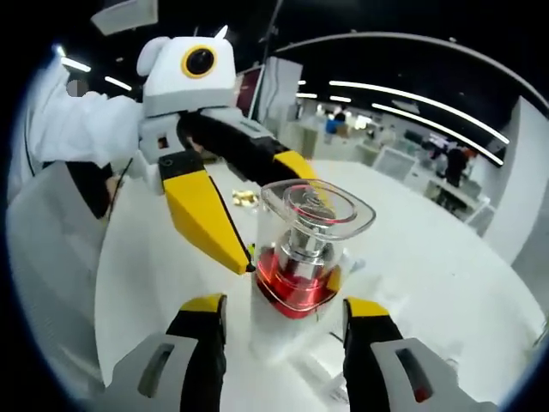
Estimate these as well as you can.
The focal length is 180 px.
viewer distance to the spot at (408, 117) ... 3.04 meters
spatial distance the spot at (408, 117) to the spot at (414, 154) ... 0.99 meters
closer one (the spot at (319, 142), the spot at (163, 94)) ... the spot at (163, 94)
